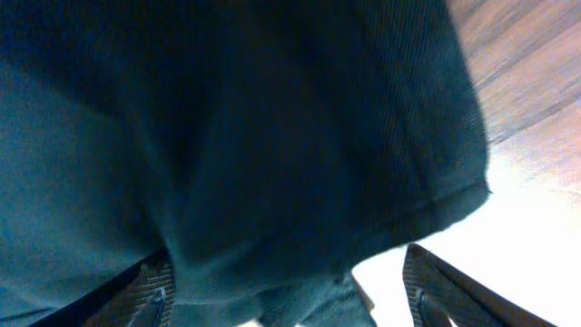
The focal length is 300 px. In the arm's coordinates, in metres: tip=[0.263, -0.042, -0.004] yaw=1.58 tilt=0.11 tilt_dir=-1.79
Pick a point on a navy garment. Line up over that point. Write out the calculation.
Navy garment: pixel (247, 134)
Going straight down, the gripper lands at: (287, 268)
Offset right in the image ≈ -0.012 m
Offset up in the image ≈ 0.044 m
Image right, in the arm's axes = (cos(yaw), sin(yaw)) = (cos(1.58), sin(1.58)) = (-0.009, 1.000)
Image up, in the arm's axes = (-sin(yaw), cos(yaw)) = (-1.000, -0.009)
Move = offset right × image right + offset up × image up = -0.012 × (-0.009, 1.000) + 0.044 × (-1.000, -0.009) = (-0.044, -0.012) m
Goal = tip + move = (0.263, -0.042) + (-0.044, -0.012) = (0.219, -0.054) m
Distance to move = √((-0.044)² + (-0.012)²) = 0.046 m
Already lined up (within 0.02 m)? 0.046 ≥ 0.02, so no
